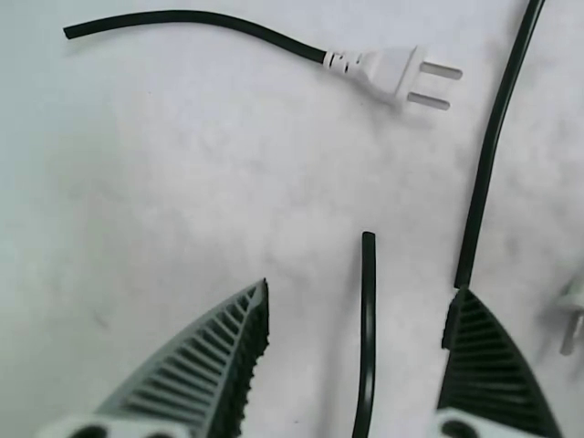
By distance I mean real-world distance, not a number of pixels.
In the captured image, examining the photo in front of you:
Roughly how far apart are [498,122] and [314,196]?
0.247ft

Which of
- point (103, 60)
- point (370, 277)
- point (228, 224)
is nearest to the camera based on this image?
point (370, 277)

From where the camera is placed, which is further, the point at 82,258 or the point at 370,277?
the point at 82,258

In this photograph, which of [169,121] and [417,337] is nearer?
[417,337]

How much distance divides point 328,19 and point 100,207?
0.132 meters

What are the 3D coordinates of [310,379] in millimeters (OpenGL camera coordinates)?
(7, -62, -159)

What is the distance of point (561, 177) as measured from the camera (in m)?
0.152

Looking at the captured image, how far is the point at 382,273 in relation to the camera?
15.9 centimetres

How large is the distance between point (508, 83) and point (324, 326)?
0.117 metres

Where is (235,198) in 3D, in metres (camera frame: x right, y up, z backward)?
(-0.024, 0.009, -0.176)

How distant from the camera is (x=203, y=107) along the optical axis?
0.611 feet

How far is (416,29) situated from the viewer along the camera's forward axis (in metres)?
0.172

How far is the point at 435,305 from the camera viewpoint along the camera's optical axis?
154 millimetres

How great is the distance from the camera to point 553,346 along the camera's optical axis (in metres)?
0.144

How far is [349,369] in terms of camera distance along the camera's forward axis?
0.156 metres

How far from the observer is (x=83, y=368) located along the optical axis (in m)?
0.178

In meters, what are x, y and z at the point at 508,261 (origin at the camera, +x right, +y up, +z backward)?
(0.079, -0.016, -0.151)

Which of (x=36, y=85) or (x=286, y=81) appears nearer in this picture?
(x=286, y=81)

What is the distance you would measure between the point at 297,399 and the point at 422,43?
151 mm

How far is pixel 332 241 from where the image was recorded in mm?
165

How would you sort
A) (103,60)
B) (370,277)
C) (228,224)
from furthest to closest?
(103,60), (228,224), (370,277)

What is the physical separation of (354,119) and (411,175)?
0.108 feet

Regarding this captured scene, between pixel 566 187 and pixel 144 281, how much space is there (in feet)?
0.560
